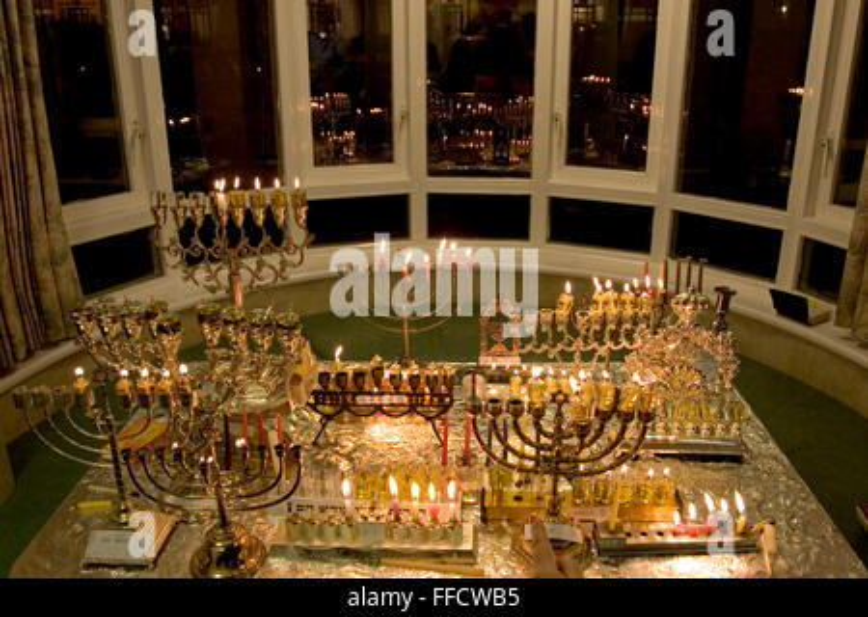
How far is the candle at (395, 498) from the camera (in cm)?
230.6
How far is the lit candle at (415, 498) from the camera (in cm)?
230.9
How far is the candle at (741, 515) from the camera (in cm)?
224.2
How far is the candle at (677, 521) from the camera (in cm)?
224.2
